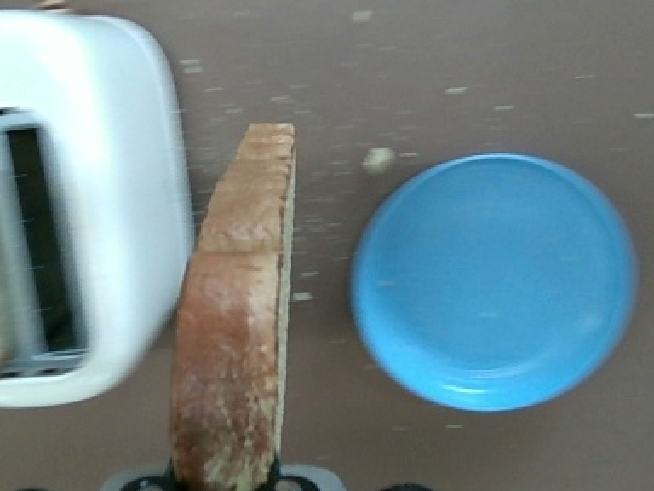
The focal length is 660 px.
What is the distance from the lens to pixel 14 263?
0.353 meters

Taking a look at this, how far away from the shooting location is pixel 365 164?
19.53 inches

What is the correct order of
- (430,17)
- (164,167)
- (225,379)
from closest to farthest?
(225,379) → (164,167) → (430,17)

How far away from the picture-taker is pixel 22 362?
0.368 m

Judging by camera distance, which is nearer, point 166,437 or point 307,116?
point 307,116

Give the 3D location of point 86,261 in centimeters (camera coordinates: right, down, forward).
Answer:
(-12.9, 0.9, 34.5)

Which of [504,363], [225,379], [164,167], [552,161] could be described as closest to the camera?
[225,379]

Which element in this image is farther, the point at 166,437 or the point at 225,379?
the point at 166,437

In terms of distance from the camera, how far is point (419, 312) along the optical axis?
523mm

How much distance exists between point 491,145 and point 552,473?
27.6 cm

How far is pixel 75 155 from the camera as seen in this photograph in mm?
331

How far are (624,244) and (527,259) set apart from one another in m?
0.067

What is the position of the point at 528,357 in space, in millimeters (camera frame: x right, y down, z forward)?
(154, 85, 531)

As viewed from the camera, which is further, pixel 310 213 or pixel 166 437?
pixel 166 437

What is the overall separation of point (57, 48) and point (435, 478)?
1.460 feet

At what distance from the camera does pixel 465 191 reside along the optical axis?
0.492 metres

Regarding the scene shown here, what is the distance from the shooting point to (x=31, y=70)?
317 millimetres

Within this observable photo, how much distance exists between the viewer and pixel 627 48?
1.562ft

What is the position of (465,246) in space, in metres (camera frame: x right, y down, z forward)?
(0.103, 0.000, 0.508)

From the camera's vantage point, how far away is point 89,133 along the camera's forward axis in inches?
13.02

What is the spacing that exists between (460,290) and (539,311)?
61 mm

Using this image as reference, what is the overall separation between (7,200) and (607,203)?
412mm

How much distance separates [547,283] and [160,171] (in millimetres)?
299
